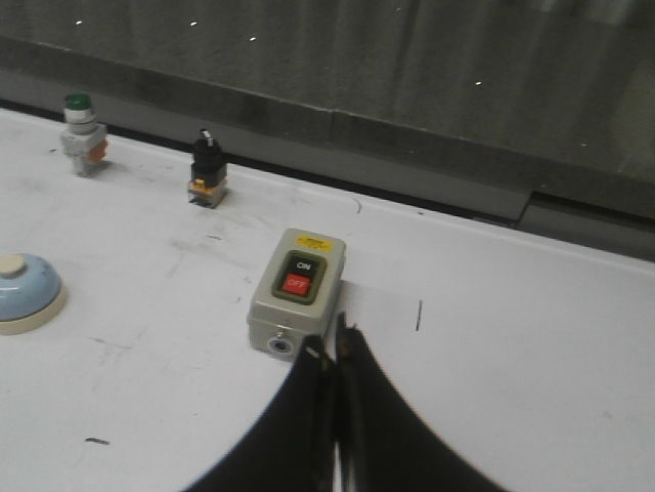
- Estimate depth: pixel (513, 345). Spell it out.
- forty-two centimetres
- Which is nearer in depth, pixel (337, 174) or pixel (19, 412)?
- pixel (19, 412)
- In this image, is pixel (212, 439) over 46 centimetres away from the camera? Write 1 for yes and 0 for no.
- 0
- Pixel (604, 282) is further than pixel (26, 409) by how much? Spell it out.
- eighteen centimetres
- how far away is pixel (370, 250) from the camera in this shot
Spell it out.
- fifty centimetres
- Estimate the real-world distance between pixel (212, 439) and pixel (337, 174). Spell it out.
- thirty-three centimetres
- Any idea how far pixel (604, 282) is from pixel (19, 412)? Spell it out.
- fifty-one centimetres
